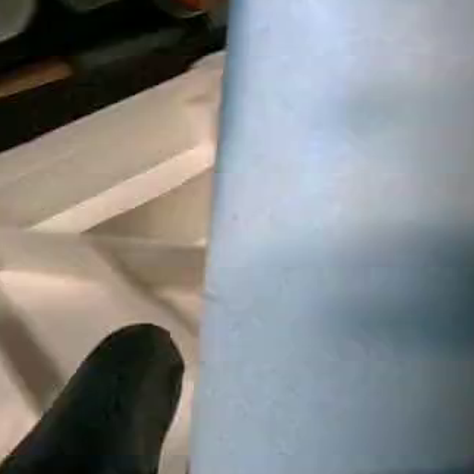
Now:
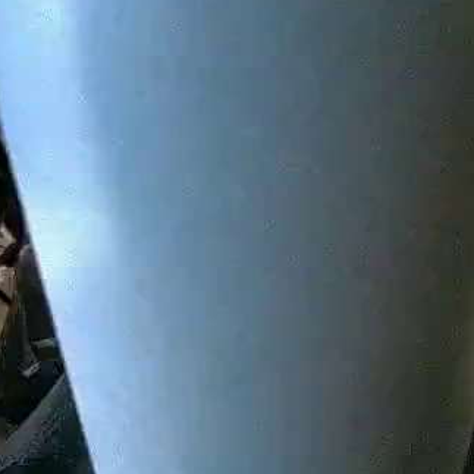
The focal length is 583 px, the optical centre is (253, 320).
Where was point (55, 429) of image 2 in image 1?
on the gripper
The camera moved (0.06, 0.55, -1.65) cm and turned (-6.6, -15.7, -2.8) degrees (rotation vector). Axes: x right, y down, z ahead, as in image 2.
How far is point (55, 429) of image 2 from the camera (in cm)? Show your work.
In image 1: it moves with the camera, so can't triangulate
Estimated depth ≈ 7.3 cm
